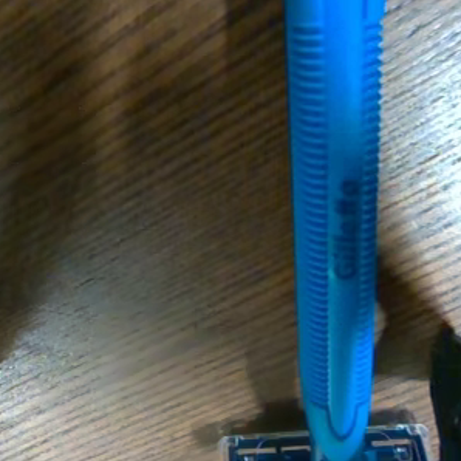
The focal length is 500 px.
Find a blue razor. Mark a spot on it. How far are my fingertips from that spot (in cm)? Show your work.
Where the fingertips would meet: at (189, 368), depth ~ 9.5 cm
Blue razor: at (334, 140), depth ~ 6.2 cm
Forward = object depth - fingertip depth = 6.2 - 9.5 = -3.3 cm
Right of the fingertips ~ 1.8 cm
Down from the fingertips ~ -4.0 cm
Straight-line distance = sqrt(forward**2 + right**2 + down**2) = sqrt((-3.3)**2 + 1.8**2 + (-4.0)**2) = 5.5 cm
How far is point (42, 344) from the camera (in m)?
0.097
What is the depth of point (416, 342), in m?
0.095
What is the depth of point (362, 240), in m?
0.067
